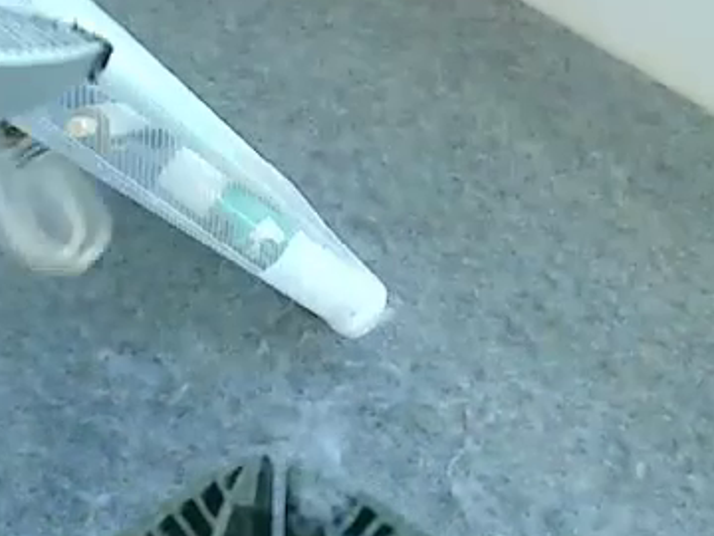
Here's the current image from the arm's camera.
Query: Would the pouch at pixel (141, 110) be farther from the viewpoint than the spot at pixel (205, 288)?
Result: No.
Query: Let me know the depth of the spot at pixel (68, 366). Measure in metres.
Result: Looks like 0.324 m.
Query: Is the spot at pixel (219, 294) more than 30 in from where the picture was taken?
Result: No.
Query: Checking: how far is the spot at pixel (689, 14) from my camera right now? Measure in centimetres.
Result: 50.4 cm, roughly.
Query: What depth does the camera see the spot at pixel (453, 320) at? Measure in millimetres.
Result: 377 mm from the camera.
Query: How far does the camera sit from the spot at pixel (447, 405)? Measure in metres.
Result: About 0.347 m.
